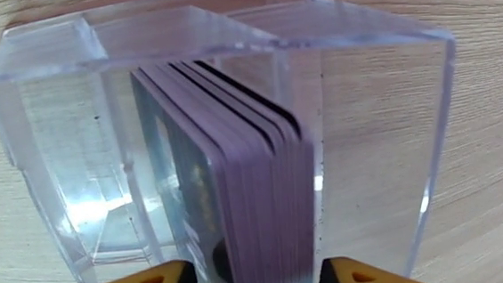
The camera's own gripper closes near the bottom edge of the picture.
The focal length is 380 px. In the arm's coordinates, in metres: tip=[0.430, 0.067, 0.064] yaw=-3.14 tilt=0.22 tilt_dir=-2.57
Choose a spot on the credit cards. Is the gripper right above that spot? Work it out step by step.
Credit cards: pixel (242, 183)
Where the gripper would land: (261, 276)
Error right in the picture ≈ -0.006 m
Error up in the picture ≈ 0.039 m
Picture right, in the arm's axes = (cos(yaw), sin(yaw)) = (cos(-3.14), sin(-3.14)) = (-1.000, -0.002)
Picture up, in the arm's axes = (-sin(yaw), cos(yaw)) = (0.002, -1.000)
Move = error right × picture right + error up × picture up = -0.006 × (-1.000, -0.002) + 0.039 × (0.002, -1.000) = (0.006, -0.039) m
Target = tip + move = (0.430, 0.067) + (0.006, -0.039) = (0.436, 0.028) m
Distance to move = √(0.006² + (-0.039)²) = 0.039 m
Lined up (within 0.02 m)? 0.039 ≥ 0.02, so no
